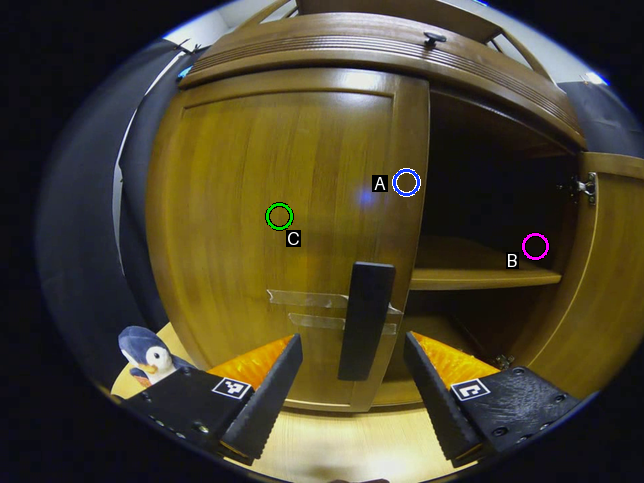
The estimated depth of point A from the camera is 15.0 cm.
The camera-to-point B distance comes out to 21.1 cm.
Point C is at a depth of 16.6 cm.
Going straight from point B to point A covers 28.0 cm.
